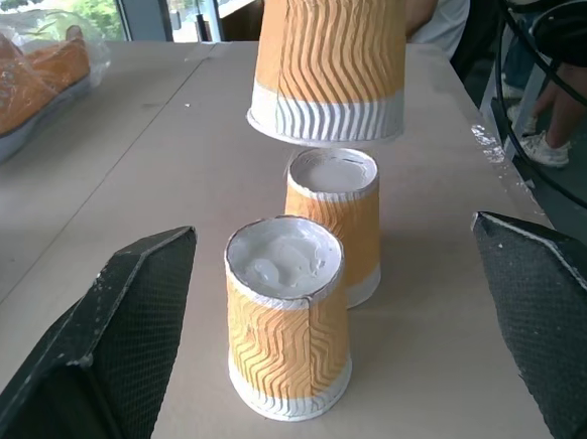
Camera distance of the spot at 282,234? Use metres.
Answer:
0.194
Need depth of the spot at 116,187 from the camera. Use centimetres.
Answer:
36.9
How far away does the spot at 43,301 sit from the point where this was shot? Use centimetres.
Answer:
27.0
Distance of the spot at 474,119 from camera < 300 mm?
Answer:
No.
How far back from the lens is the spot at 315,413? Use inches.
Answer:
8.1
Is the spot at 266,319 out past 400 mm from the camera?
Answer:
No.
